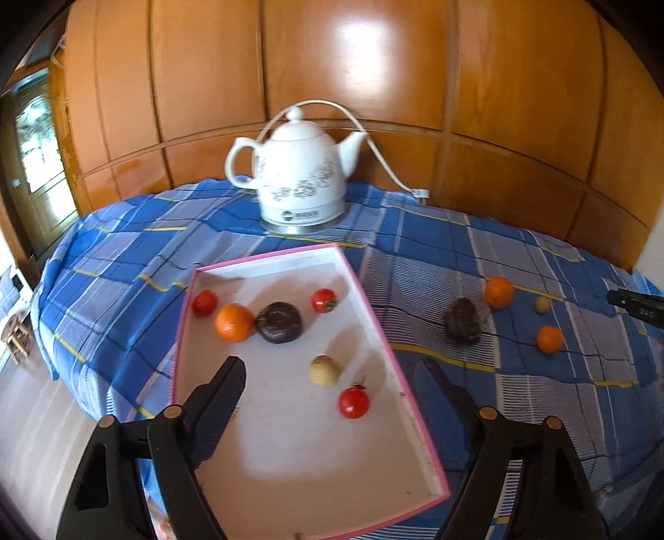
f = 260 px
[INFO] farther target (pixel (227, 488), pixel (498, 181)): pixel (498, 181)
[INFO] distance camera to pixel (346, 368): 22.3 centimetres
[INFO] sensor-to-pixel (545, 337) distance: 21.5 centimetres
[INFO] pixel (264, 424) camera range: 18.3 centimetres
